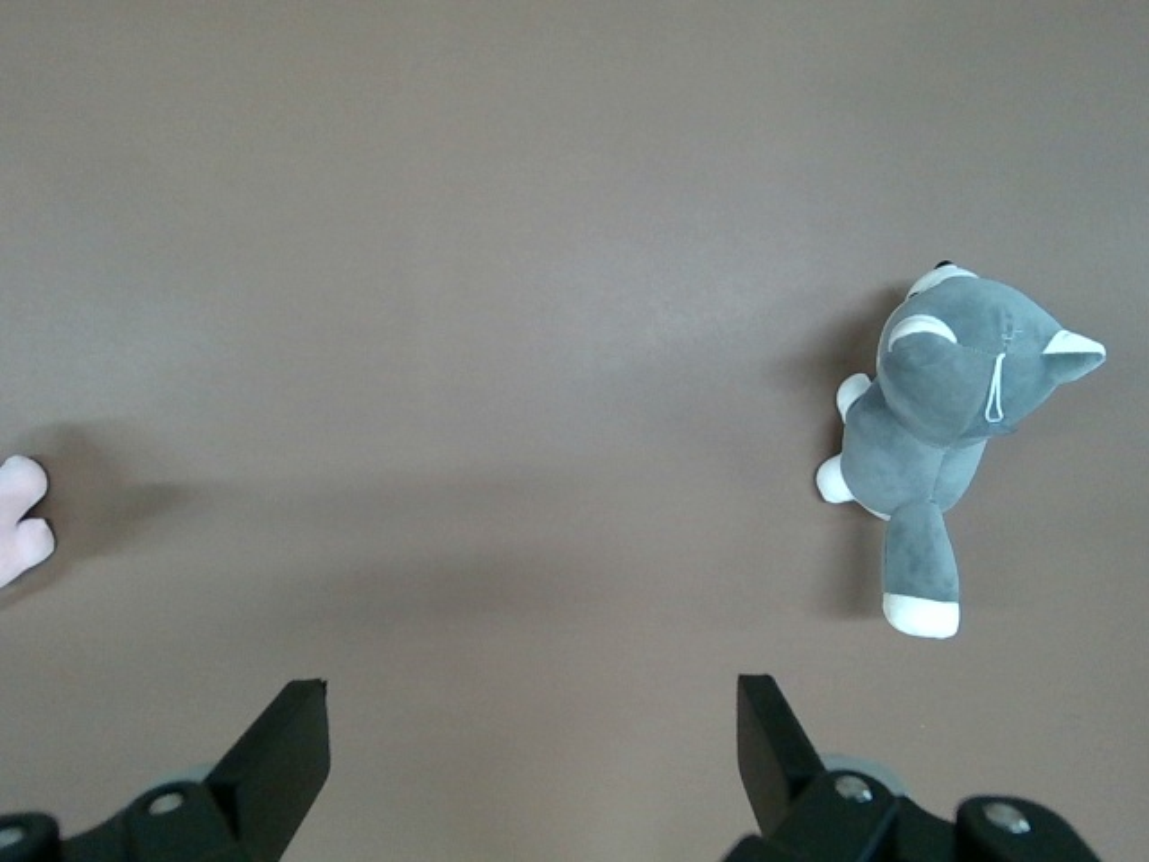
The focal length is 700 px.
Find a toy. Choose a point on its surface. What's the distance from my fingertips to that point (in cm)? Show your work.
Where the fingertips would meet: pixel (533, 687), depth ≈ 16.4 cm
Toy: pixel (26, 539), depth ≈ 57.8 cm
Ahead = object depth − fingertip depth = 57.8 − 16.4 = 41.4 cm
Right of the fingertips ≈ -45.4 cm
Down from the fingertips ≈ 2.9 cm
Straight-line distance = √(ahead² + right² + down²) = √(41.4² + (-45.4)² + 2.9²) = 61.5 cm
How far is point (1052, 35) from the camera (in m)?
0.574
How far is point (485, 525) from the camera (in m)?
0.608
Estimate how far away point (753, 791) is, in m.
0.132
